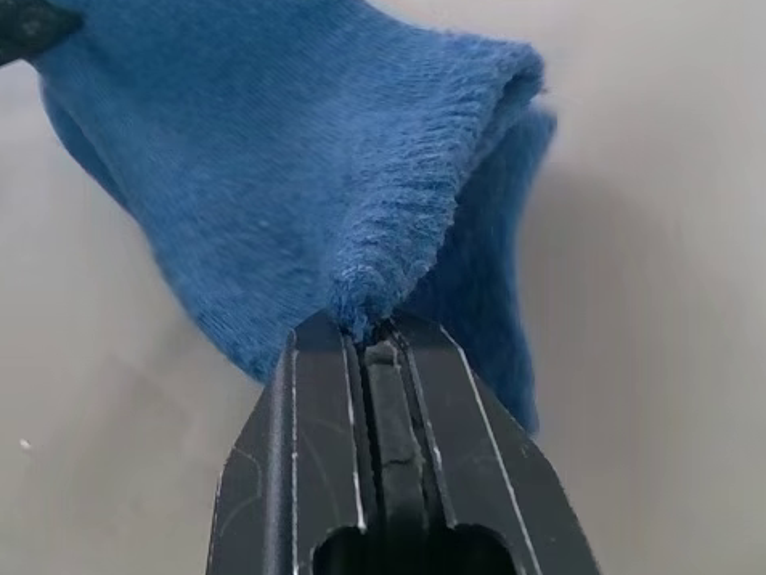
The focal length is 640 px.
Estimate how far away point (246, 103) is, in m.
0.150
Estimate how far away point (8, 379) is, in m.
0.182
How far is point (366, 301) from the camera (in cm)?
8.2
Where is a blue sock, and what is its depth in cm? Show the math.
Location: (294, 140)
Edges: (206, 333), (363, 0)
Apparent span = √((363 − 206)² + (333 − 0)²) = 368 px
Physical span ≈ 8.5 cm
Distance = focal length × physical span / apparent span = 640 × 8.5 / 368 = 14.8 cm
